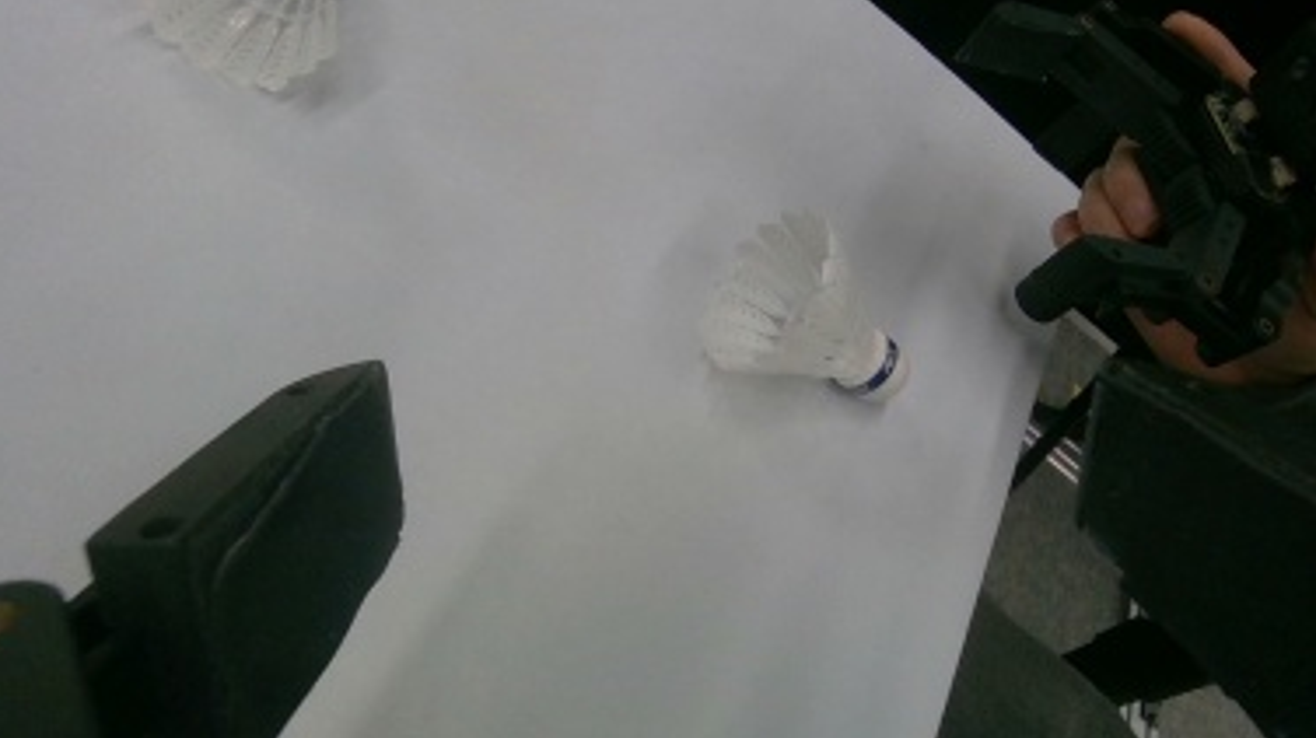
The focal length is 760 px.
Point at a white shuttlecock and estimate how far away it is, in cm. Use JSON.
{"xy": [768, 313], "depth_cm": 30.2}
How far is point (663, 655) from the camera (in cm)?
22.3
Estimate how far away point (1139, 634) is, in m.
0.511
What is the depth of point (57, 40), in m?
0.227
